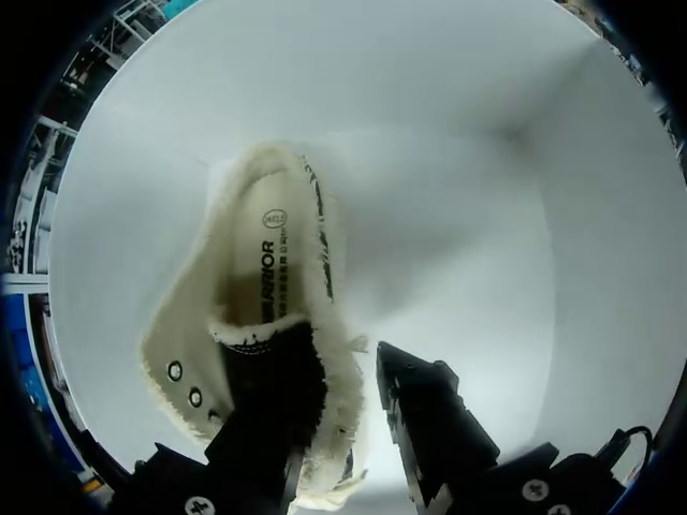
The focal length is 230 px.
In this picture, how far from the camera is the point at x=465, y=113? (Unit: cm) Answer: Roughly 13.1 centimetres from the viewpoint.
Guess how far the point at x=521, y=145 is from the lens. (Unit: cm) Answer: About 14.1 centimetres.
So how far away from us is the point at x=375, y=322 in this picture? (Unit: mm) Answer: Maybe 144 millimetres.
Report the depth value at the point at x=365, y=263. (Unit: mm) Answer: The point at x=365, y=263 sits about 146 millimetres away.
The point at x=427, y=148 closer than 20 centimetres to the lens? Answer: yes
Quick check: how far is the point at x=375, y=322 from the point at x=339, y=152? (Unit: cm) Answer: About 12.1 centimetres, straight-line.
